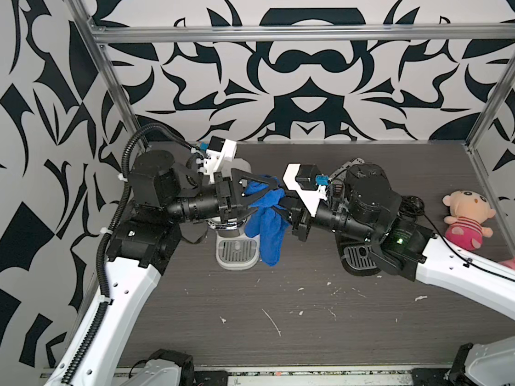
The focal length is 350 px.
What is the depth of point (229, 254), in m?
0.933
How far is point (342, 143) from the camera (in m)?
1.250
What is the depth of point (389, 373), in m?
0.786
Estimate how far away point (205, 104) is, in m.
1.132
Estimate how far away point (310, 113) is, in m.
1.167
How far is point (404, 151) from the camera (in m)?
1.235
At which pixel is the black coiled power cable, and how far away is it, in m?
(410, 207), 1.025 m
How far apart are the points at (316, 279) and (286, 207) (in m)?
0.426
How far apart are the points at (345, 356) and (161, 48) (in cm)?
93.8
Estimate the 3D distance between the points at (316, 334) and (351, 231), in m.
0.401
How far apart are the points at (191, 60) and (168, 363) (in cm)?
78.2
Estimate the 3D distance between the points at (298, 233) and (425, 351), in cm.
50.9
